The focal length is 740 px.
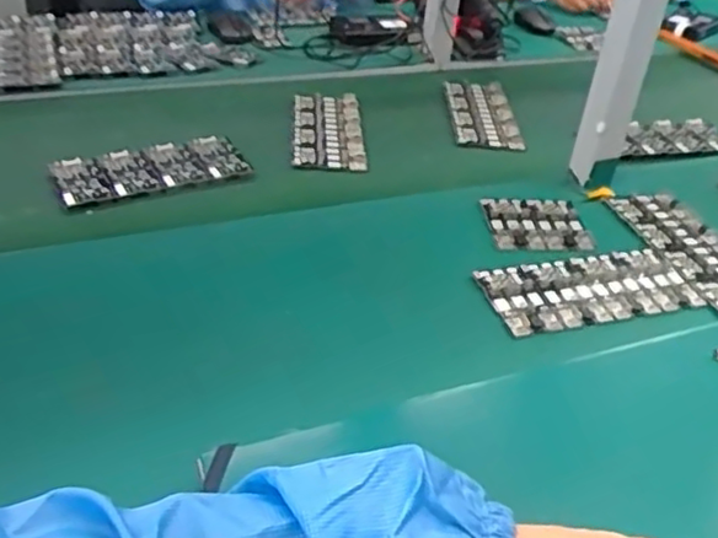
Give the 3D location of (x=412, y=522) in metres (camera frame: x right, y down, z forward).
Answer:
(0.029, 0.138, 0.404)

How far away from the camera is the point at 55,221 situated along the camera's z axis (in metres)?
0.816

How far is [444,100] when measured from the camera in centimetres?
115.6

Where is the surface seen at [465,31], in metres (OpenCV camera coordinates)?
(0.188, -0.421, 1.315)

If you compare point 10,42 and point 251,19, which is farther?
point 251,19

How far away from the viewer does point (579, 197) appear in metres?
0.912

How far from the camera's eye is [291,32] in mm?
1338

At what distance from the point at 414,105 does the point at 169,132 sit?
0.381 metres

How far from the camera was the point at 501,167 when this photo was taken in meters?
0.987

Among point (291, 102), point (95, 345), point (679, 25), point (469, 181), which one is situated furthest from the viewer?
point (679, 25)

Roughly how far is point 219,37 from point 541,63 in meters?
0.575

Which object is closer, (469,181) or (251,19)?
(469,181)

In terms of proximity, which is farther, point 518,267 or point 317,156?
point 317,156

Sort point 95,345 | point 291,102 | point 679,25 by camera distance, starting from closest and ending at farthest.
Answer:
point 95,345 < point 291,102 < point 679,25

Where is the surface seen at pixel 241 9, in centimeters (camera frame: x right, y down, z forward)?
(-22.4, -49.5, 141.4)

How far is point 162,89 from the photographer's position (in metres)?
1.123

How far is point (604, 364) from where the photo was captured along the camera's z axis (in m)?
0.658

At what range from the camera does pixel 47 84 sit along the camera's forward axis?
3.499 feet

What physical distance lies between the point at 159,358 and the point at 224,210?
0.600 feet

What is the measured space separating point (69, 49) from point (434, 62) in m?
0.597

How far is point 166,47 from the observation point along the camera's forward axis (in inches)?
47.67

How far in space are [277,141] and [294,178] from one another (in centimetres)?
9.6

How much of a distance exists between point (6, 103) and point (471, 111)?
2.183 ft
